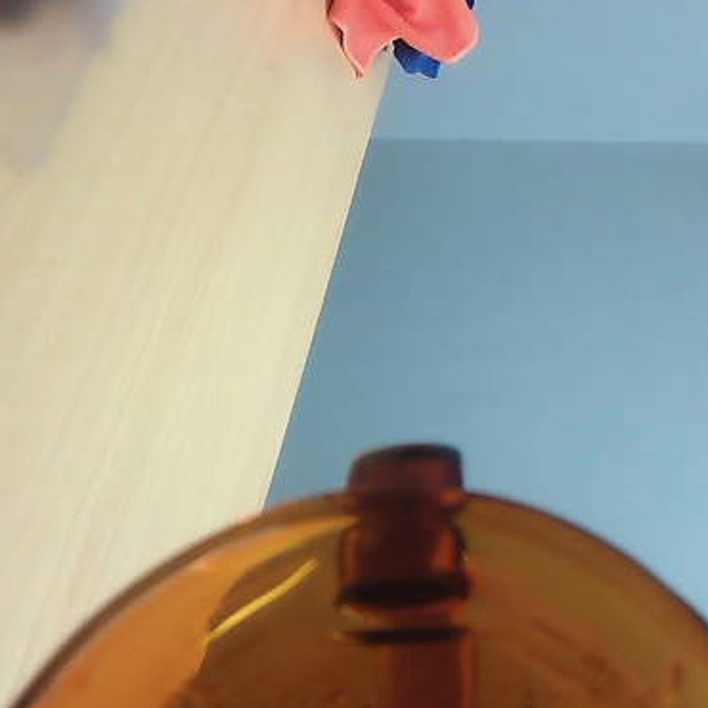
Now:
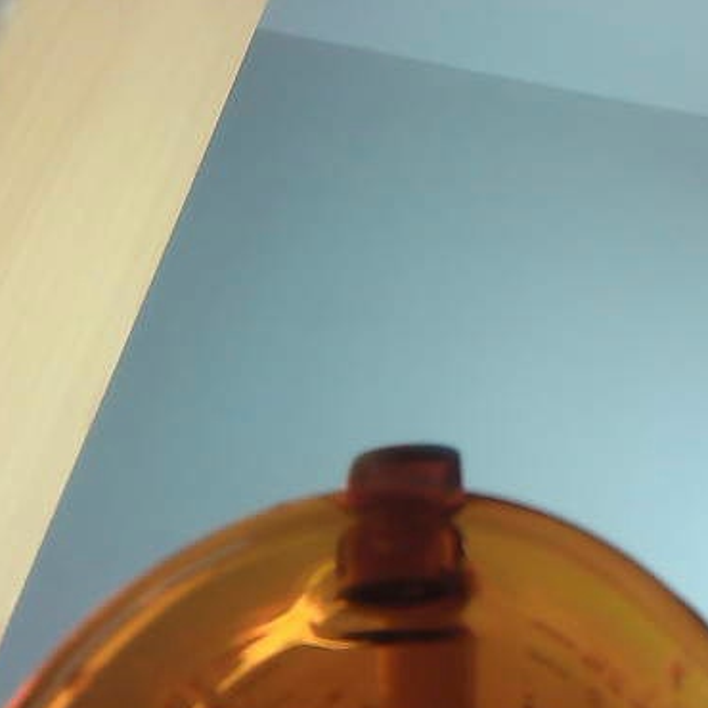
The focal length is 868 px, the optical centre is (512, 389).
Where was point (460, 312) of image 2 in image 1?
[594, 370]
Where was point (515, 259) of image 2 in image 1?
[642, 310]
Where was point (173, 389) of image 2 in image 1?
[332, 479]
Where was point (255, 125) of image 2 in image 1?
[379, 223]
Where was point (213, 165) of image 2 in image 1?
[345, 266]
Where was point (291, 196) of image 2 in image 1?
[419, 283]
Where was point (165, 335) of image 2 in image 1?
[319, 430]
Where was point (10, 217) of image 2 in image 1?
[178, 321]
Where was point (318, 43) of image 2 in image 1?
[428, 138]
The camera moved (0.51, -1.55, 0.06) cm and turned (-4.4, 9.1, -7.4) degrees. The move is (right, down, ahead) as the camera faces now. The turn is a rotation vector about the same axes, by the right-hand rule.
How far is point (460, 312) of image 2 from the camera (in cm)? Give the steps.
In image 1: (594, 370)
Lens distortion: small
Without the rotation = (594, 370) rotated by (4.4, -9.1, 7.4) degrees = (462, 305)
Parallax in y = 305 - 312 = -7 px, too small to triangulate
Depth by eye ~ 200.9 cm
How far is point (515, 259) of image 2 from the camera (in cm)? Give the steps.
In image 1: (642, 310)
Lens distortion: small
Without the rotation = (642, 310) rotated by (4.4, -9.1, 7.4) degrees = (517, 252)
Parallax in y = 252 - 259 = -7 px, too small to triangulate
Depth by eye ~ 210.2 cm
